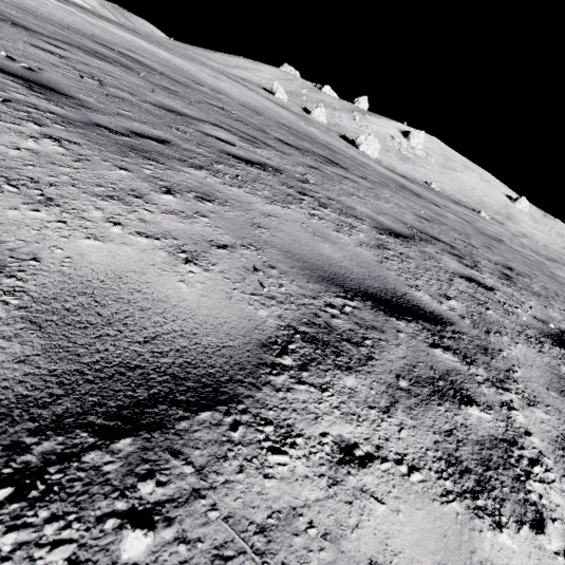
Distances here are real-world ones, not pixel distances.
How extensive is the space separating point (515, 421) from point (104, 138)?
3.27 meters

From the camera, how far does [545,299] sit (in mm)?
5194

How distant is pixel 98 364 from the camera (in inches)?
40.5

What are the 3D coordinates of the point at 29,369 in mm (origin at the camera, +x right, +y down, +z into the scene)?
(-671, 230, 947)

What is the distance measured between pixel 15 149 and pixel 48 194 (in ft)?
1.82

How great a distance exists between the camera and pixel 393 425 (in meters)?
1.24

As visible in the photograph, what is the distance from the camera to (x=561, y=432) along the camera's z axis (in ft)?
5.40

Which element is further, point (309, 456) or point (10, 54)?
point (10, 54)

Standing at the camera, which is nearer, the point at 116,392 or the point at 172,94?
the point at 116,392

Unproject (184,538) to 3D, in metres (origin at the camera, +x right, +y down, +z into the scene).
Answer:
(-0.21, 0.56, 0.75)

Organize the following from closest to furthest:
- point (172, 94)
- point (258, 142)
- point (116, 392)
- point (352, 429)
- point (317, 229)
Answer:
1. point (116, 392)
2. point (352, 429)
3. point (317, 229)
4. point (258, 142)
5. point (172, 94)

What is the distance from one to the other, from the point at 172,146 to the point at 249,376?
9.78 ft

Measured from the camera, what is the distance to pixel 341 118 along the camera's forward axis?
58552 millimetres

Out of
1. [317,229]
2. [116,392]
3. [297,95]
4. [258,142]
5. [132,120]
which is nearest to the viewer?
[116,392]

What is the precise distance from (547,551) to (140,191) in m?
2.42

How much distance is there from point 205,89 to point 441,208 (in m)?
12.5

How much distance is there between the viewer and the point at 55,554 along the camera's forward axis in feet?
2.19

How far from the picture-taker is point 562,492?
127 cm

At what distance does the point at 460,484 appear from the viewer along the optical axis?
1.13 meters

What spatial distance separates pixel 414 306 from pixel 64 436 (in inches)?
82.0

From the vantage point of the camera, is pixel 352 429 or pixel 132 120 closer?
pixel 352 429

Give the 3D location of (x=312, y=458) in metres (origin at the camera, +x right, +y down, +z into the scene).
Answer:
(0.09, 0.53, 1.02)

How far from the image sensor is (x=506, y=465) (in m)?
1.28
